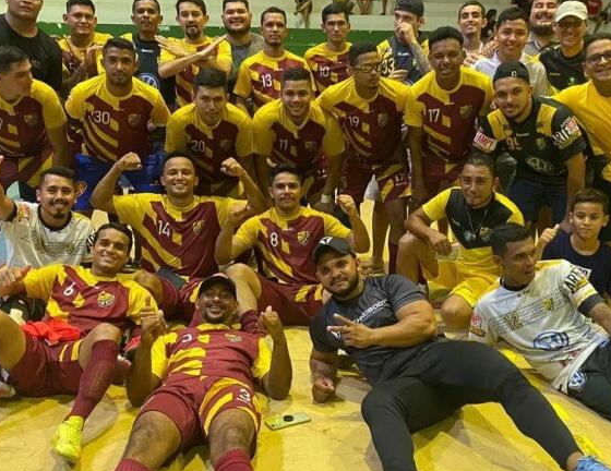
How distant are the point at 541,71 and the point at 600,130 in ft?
3.44

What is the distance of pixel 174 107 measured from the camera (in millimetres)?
6124

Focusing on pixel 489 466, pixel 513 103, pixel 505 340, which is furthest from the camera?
pixel 513 103

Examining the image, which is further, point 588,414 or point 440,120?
point 440,120

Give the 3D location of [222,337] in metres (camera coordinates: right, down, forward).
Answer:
(-0.46, 0.56, 3.52)

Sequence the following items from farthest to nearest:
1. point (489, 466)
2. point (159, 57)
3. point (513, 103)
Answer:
1. point (159, 57)
2. point (513, 103)
3. point (489, 466)

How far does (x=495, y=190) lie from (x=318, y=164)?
149cm

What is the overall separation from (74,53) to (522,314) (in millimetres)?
4692

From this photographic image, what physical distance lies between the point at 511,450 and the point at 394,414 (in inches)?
27.8

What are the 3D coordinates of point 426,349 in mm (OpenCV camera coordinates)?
(601, 569, 3199)

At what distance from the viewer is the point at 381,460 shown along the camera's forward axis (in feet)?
9.00

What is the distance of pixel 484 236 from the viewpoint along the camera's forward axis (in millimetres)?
4433

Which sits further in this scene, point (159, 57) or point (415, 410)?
point (159, 57)

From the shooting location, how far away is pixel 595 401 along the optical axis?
3.38 metres

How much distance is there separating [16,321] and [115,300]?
1.88 ft

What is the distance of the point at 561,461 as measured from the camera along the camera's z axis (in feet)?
8.86

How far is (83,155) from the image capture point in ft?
17.8

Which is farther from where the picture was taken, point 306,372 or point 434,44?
point 434,44

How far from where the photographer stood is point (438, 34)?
15.9 feet

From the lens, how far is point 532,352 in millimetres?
3573

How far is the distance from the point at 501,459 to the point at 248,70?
409 centimetres

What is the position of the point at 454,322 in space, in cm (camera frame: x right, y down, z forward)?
(99, 58, 427)

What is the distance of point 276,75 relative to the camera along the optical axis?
19.4ft
